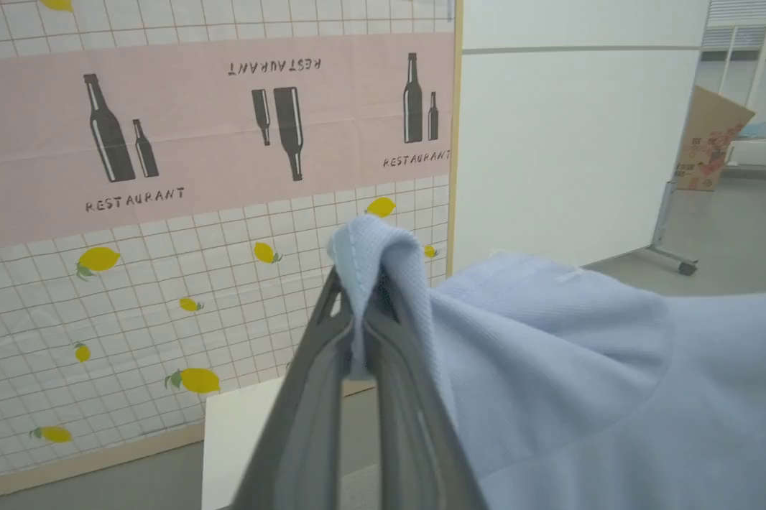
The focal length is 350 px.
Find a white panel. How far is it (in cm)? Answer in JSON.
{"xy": [574, 144], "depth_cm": 112.1}
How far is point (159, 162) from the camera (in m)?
0.620
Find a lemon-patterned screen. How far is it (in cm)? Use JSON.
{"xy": [121, 302], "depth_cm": 69.1}
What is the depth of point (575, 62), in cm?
101.1
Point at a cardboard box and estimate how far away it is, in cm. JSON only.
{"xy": [711, 141], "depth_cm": 183.1}
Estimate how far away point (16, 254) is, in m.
0.601
